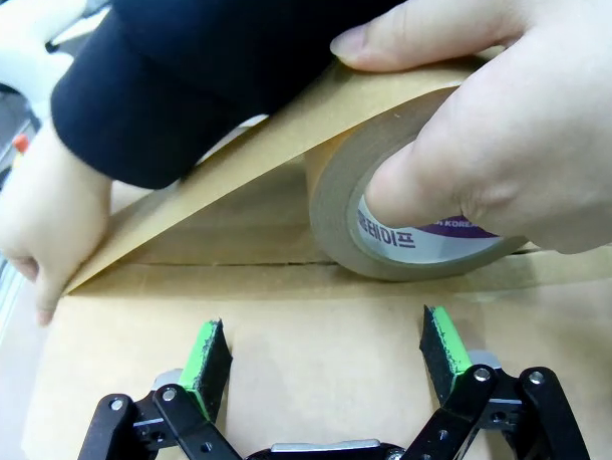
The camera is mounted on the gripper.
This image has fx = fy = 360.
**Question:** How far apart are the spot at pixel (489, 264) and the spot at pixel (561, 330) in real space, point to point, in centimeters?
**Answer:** 5.1 cm.

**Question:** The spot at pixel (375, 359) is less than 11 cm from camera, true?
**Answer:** No.

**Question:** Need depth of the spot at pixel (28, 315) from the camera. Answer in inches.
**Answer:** 11.5 in.

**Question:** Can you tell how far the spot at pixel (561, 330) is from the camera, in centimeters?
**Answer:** 13.0 cm.

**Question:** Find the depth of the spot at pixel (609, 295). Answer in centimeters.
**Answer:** 13.5 cm.

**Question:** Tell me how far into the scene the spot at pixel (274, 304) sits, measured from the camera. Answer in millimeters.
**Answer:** 158 mm.

